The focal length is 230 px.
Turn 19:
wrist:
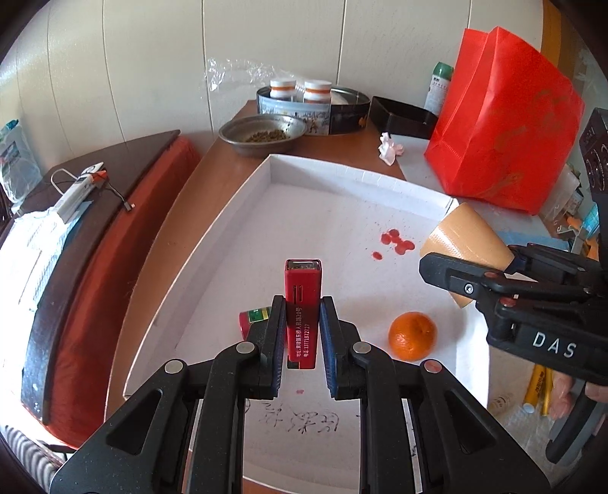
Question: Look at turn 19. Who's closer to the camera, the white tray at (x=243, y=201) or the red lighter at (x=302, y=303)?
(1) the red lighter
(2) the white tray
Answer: (1)

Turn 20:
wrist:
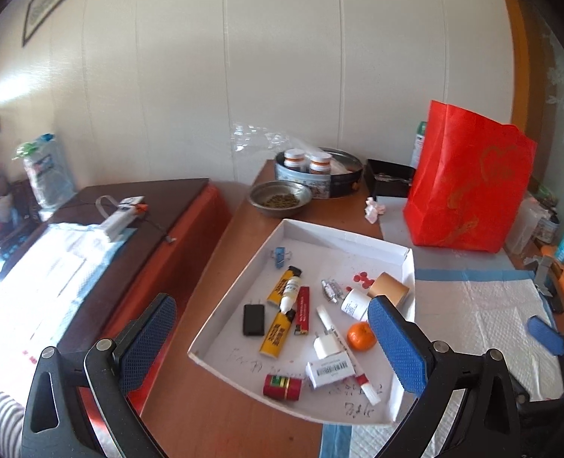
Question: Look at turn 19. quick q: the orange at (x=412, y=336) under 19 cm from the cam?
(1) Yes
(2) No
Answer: (1)

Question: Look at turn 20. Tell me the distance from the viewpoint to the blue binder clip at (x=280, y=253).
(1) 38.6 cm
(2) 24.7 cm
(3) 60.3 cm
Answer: (1)

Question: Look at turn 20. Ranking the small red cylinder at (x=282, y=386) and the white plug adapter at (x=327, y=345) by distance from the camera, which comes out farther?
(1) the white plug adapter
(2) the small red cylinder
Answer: (1)

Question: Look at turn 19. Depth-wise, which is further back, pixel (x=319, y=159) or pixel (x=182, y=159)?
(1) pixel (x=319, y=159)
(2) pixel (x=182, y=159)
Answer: (2)

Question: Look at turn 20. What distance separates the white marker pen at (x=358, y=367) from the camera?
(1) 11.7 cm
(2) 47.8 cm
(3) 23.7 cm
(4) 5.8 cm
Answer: (3)

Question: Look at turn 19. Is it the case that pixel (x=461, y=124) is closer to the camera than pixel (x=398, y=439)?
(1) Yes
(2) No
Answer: (2)

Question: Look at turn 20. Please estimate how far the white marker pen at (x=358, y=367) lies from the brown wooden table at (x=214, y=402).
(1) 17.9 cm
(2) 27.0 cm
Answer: (1)

